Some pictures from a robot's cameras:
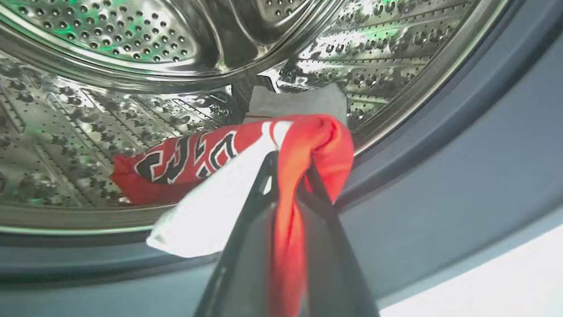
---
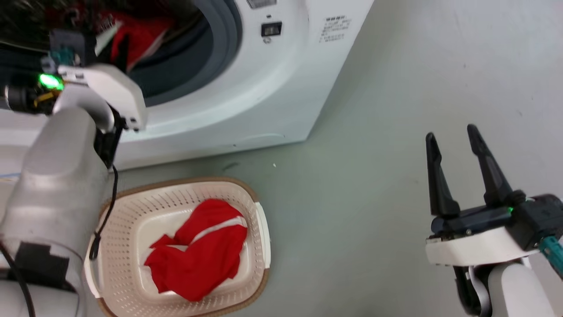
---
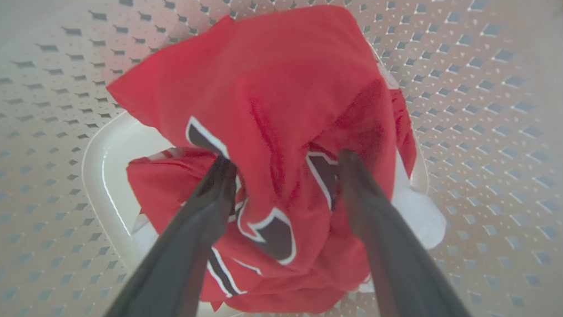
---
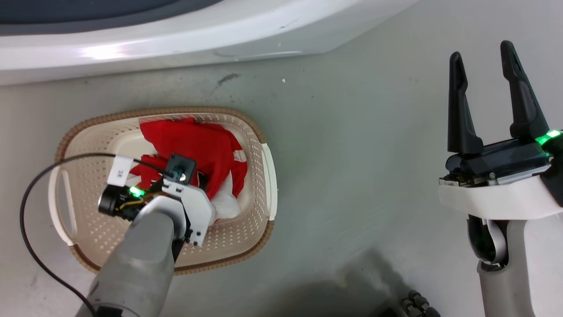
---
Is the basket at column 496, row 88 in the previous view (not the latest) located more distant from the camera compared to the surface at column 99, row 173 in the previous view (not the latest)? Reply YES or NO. NO
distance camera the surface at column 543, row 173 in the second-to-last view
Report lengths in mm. 117mm
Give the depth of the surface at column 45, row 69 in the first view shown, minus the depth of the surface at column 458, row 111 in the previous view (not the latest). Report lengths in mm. 186mm
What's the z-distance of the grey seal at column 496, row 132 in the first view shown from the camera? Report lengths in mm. 112mm
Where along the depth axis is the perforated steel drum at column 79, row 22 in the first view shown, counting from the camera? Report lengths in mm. 340mm
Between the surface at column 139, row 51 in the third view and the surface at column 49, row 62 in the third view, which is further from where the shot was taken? the surface at column 139, row 51 in the third view
